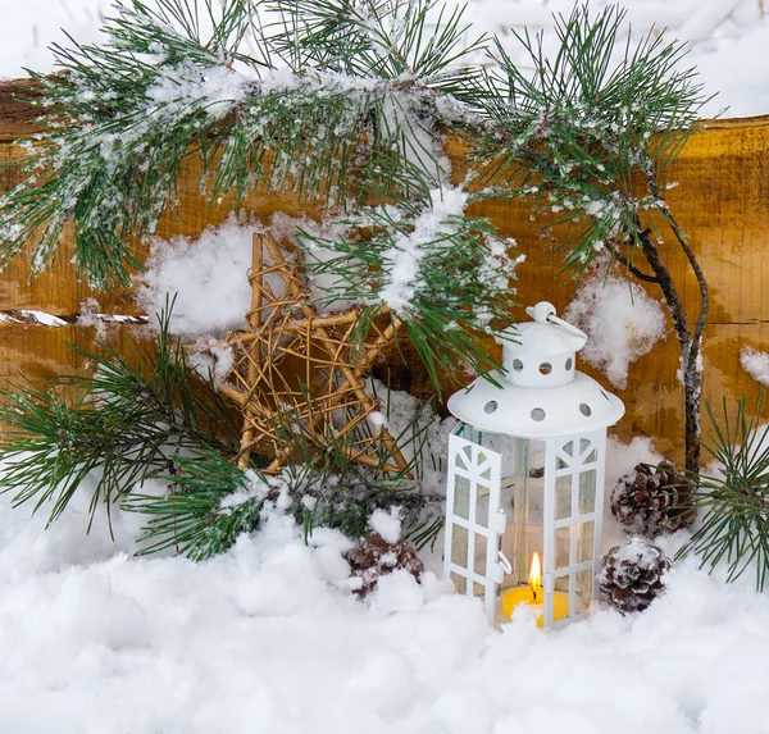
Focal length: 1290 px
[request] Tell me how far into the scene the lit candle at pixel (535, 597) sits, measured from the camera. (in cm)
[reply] Its depth is about 76.3 centimeters.
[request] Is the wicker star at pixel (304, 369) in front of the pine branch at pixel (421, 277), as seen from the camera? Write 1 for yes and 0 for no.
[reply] 0
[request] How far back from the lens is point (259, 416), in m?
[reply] I'd say 0.831 meters.
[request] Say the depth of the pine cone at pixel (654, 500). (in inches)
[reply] Roughly 31.6 inches from the viewpoint.
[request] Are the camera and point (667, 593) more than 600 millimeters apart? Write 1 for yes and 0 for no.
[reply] 1
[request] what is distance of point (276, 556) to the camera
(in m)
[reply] Roughly 0.765 meters from the viewpoint.
